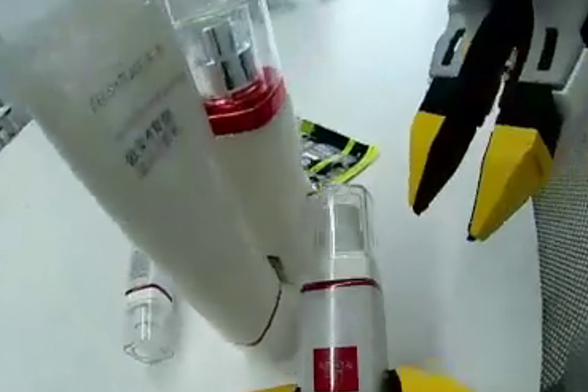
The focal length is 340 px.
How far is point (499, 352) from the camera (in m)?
0.163
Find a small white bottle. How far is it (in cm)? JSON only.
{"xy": [344, 357], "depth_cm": 10.2}
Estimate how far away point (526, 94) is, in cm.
11.4
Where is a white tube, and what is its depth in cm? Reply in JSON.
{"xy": [99, 74], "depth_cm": 6.2}
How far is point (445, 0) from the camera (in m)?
0.756
